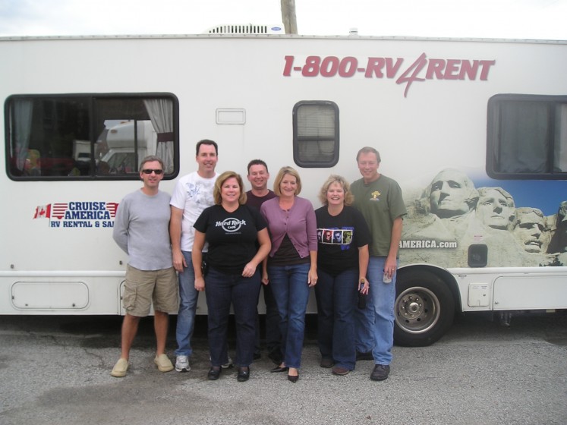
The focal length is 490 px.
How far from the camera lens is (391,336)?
168 inches

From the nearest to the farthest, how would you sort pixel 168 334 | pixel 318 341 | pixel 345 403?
1. pixel 345 403
2. pixel 318 341
3. pixel 168 334

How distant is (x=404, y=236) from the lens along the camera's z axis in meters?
4.76

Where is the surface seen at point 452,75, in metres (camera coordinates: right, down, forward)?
(1.63, -1.32, 4.77)

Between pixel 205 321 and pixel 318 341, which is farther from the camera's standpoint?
pixel 205 321

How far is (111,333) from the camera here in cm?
543

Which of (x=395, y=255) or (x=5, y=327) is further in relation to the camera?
(x=5, y=327)

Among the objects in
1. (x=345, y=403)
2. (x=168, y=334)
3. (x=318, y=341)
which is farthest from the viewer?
(x=168, y=334)

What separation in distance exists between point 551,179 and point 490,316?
1.89m

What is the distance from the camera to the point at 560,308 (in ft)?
16.2

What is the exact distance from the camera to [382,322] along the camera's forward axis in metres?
4.24

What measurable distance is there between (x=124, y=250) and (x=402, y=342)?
2827 millimetres

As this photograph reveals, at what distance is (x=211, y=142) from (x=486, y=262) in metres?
2.90

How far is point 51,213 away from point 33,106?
3.37 feet

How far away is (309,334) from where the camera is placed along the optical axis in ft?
17.9

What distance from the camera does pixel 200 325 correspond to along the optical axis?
19.0ft

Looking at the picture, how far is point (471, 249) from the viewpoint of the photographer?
4.80 meters

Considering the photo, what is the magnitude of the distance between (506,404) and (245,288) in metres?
2.21

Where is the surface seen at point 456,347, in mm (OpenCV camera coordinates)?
(1755, 1367, 5004)

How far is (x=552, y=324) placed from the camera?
576 centimetres

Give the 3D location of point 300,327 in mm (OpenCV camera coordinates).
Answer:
(147, 966, 4145)

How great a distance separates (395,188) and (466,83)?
4.77ft
